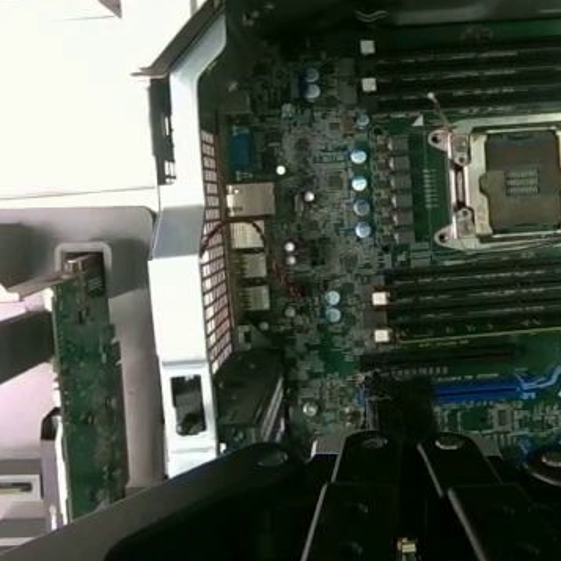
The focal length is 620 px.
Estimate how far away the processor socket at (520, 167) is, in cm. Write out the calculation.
Real span: about 7.1 cm
Edges: (517, 117), (525, 242)
Span in pixels = sqrt((525 - 517)^2 + (242 - 117)^2) = 125 px
Depth = focal length * real span / span in pixels = 620 * 7.1 / 125 = 35.2 cm
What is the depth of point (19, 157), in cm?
36.8
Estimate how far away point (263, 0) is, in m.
0.282
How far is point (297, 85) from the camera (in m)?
0.346
